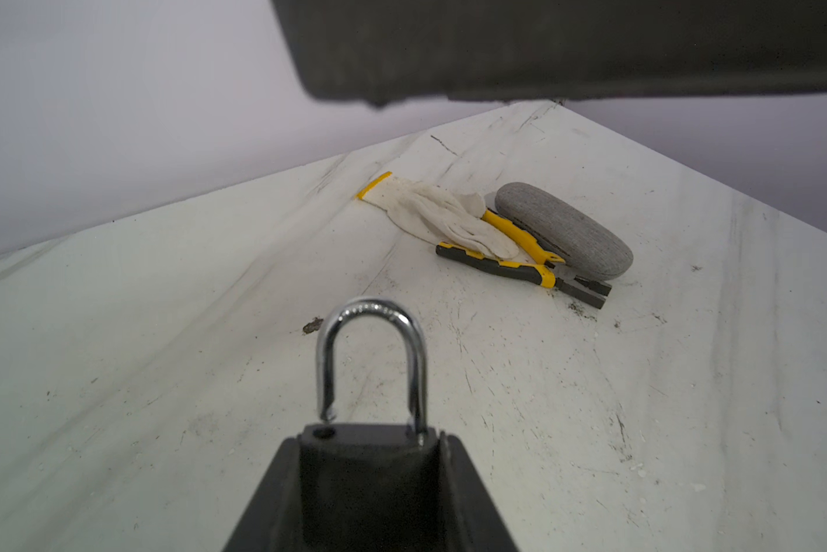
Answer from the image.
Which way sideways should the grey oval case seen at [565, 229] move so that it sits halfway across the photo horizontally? left
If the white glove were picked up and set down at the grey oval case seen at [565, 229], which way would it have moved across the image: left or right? right
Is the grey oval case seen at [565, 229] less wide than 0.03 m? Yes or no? No
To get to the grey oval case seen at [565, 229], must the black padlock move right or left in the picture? right
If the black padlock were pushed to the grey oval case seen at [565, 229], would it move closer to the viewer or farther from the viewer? farther
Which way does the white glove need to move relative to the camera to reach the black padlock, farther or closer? closer
